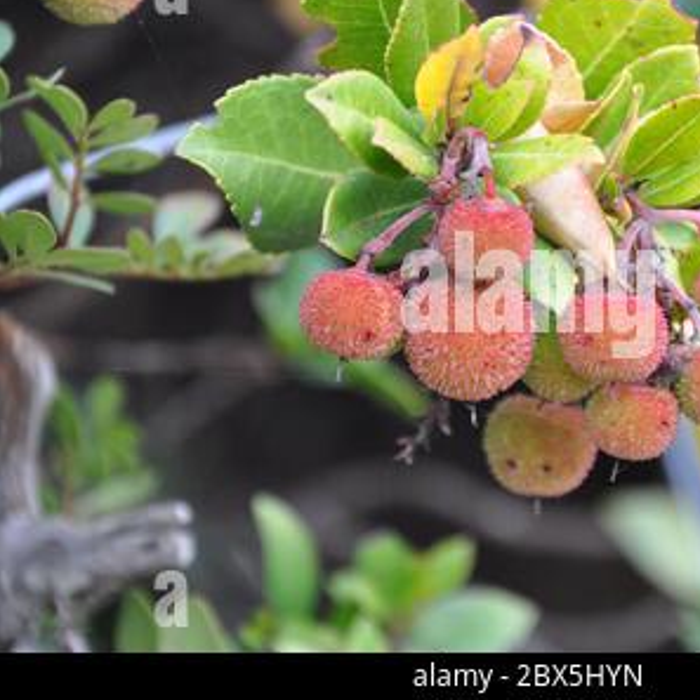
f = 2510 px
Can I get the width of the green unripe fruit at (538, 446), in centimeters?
2.0 centimeters
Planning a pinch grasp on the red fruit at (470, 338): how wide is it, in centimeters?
2.0 centimeters
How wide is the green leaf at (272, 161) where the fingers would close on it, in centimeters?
3.0 centimeters
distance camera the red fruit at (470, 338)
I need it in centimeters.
40.6 centimeters
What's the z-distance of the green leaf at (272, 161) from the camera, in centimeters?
44.0 centimeters
